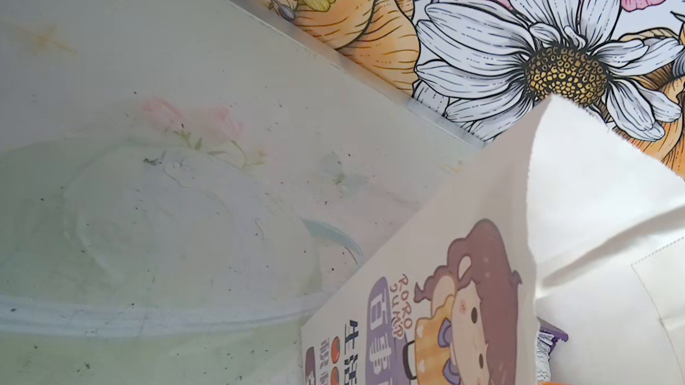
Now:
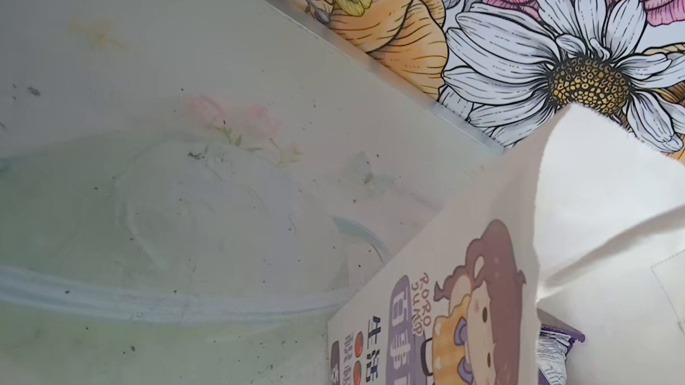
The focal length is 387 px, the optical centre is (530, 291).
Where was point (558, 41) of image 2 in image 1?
[532, 30]
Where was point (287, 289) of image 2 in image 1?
[256, 297]
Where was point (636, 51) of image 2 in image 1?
[611, 38]
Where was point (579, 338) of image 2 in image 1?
[562, 338]
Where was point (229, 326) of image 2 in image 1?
[193, 338]
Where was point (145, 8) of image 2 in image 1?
[92, 8]
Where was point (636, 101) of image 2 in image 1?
[614, 90]
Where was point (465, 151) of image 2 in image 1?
[443, 147]
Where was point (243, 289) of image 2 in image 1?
[208, 298]
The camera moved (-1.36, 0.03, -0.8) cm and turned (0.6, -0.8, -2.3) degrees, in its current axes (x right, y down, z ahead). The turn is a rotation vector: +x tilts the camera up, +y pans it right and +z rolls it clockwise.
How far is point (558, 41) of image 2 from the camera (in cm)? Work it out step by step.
Same point in image 1: (532, 30)
Lens distortion: small, but non-square pixels can throw off triangulation
Depth by eye ≈ 44.1 cm
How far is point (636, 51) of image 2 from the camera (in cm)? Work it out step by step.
Same point in image 1: (611, 38)
Lens distortion: small, but non-square pixels can throw off triangulation
Depth by eye ≈ 44.8 cm
